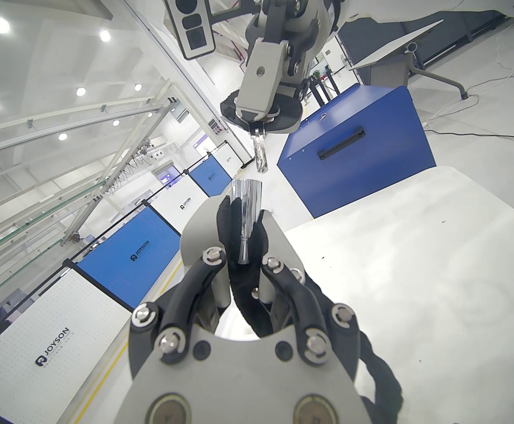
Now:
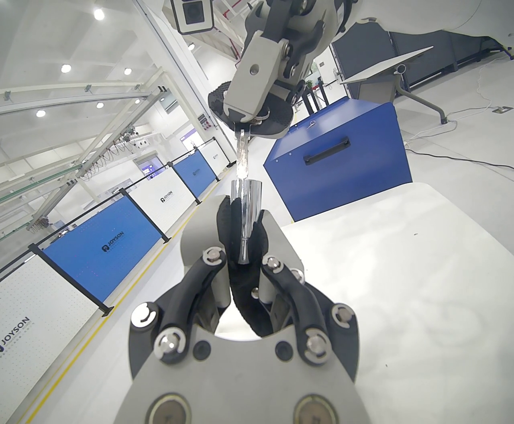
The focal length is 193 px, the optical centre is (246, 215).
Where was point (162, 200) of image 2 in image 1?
[182, 207]
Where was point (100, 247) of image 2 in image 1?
[128, 257]
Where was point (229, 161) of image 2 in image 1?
[242, 162]
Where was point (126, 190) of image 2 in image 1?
[147, 201]
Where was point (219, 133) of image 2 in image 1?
[230, 136]
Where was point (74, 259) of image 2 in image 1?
[106, 270]
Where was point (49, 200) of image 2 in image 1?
[79, 217]
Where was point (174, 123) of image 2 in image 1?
[187, 131]
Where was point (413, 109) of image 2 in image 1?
[430, 87]
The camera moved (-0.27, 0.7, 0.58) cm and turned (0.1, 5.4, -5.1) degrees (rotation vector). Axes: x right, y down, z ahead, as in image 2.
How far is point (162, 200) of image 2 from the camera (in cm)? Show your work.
Match in image 1: (182, 207)
Lens distortion: small
Without the rotation = (182, 207) rotated by (-0.1, -5.4, 5.1) degrees = (162, 200)
Disparity in x = 162 - 162 = 0 px, too small to triangulate
Depth by eye ≈ 378.2 cm
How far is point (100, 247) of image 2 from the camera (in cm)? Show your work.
Match in image 1: (128, 257)
Lens distortion: small
Without the rotation = (128, 257) rotated by (-0.1, -5.4, 5.1) degrees = (98, 248)
Disparity in x = 98 - 100 = -2 px, too small to triangulate
Depth by eye ≈ 260.3 cm
